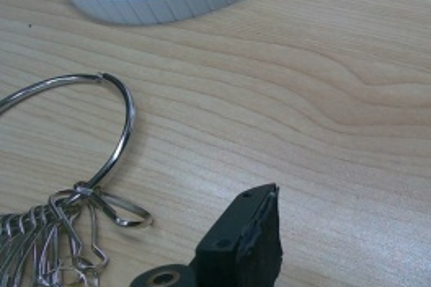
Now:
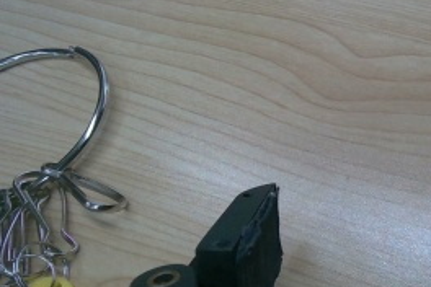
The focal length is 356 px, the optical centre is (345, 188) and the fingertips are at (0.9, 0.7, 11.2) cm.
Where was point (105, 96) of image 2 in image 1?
[131, 119]
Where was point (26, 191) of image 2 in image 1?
[60, 208]
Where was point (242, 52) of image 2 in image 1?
[258, 79]
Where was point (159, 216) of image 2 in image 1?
[182, 231]
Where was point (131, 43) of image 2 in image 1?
[154, 69]
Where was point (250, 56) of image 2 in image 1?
[265, 82]
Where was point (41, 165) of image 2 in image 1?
[74, 183]
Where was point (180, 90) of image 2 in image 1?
[200, 114]
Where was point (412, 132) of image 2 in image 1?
[417, 155]
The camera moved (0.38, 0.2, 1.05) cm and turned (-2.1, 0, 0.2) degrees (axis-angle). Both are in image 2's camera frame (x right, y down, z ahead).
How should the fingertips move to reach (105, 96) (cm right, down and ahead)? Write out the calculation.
Match in image 1: (131, 119)
Lens distortion: small
Corrected for the turn = (131, 119) rotated by (2.1, 0, -0.2) degrees = (129, 106)
Parallax in x = 129 - 105 = 24 px
Pixels from centre = 129 - 345 = -216 px
Depth = (focal length * move right - pixels from centre * move ahead) / parallax = (356 * 0.38 - (-216) * 1.05) / 24 = (135.28 - (-226.8)) / 24 = 362.08 / 24 = 15.1 cm
Right of the camera: about -10.3 cm
Down from the camera: about -4.0 cm
Offset = (right, down, depth) - fingertips = (-10.3, -4.0, 15.1) - (0.9, 0.7, 11.2) = (-11.2, -4.7, 3.9) cm
Would closing now pinch that exact spot? no
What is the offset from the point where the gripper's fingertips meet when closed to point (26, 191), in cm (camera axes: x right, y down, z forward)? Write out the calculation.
Match in image 1: (60, 208)
Lens distortion: small
Corrected for the turn = (60, 208) rotated by (2.1, 0, -0.2) degrees = (60, 196)
Parallax in x = 60 - 26 = 34 px
Pixels from centre = 60 - 345 = -285 px
Depth = (focal length * move right - pixels from centre * move ahead) / parallax = (356 * 0.38 - (-285) * 1.05) / 34 = (135.28 - (-299.25)) / 34 = 434.53 / 34 = 12.8 cm
Right of the camera = (x - centre x) * depth / focal length = (26 - 345) * 12.8 / 356 = -11.5 cm
Down from the camera = (y - centre y) * depth / focal length = (191 - 188) * 12.8 / 356 = 0.1 cm
Offset = (right, down, depth) - fingertips = (-11.5, 0.1, 12.8) - (0.9, 0.7, 11.2) = (-12.4, -0.6, 1.6) cm
Would closing now pinch that exact spot? no
